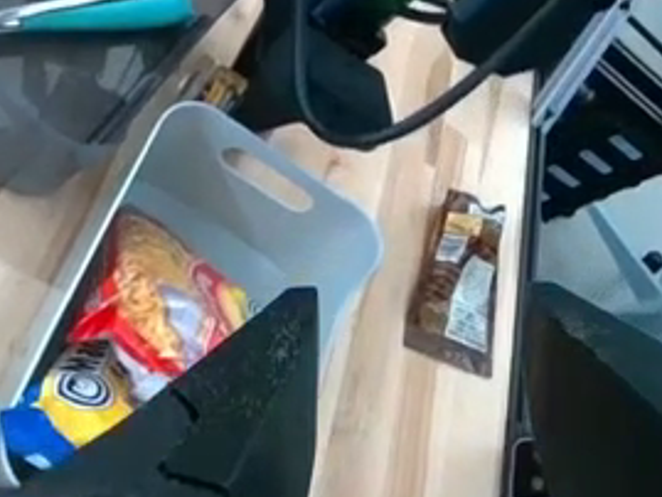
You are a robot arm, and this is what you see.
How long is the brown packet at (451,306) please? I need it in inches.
Roughly 4.7 in.
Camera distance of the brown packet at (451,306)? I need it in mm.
Roughly 548 mm.
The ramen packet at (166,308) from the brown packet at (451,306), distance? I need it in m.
Roughly 0.273 m.
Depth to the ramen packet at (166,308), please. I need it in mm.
Roughly 317 mm.
